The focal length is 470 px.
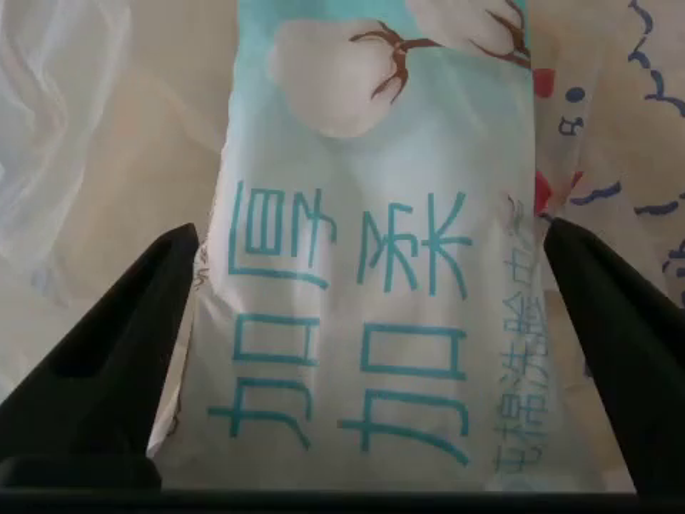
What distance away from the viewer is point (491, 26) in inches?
5.09

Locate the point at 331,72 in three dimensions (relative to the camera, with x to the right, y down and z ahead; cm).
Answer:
(-0.3, -4.6, 11.5)

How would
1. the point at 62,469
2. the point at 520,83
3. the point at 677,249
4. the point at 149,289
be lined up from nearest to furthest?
the point at 62,469, the point at 149,289, the point at 520,83, the point at 677,249

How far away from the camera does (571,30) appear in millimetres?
191

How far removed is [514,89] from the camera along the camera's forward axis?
120mm

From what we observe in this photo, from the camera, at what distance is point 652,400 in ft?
0.259

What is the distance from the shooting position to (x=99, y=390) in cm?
7.3

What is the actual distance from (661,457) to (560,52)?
0.546 feet

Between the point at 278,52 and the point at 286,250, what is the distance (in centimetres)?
5.5

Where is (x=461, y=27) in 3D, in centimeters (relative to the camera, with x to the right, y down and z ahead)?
(3.2, -6.2, 12.6)

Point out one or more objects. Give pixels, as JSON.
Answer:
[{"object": "pack", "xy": [371, 286]}]

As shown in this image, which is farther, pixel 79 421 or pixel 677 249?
pixel 677 249

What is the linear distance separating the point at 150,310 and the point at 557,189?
153mm

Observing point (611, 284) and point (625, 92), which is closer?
point (611, 284)

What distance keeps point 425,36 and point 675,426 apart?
0.102 metres

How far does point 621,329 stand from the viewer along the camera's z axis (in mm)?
88

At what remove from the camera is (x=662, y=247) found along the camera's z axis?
16.6 centimetres

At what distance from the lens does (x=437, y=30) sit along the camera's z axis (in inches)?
4.86
